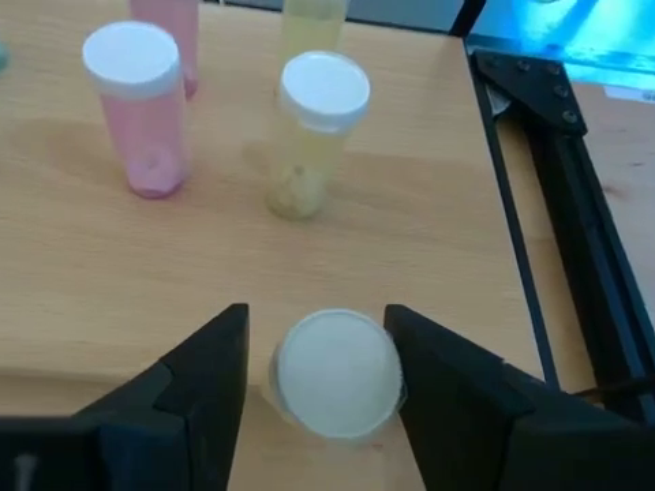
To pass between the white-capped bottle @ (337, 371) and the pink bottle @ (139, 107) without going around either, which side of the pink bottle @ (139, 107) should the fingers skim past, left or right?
right
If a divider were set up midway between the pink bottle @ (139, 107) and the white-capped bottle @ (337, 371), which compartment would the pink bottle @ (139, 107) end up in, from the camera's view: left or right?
left
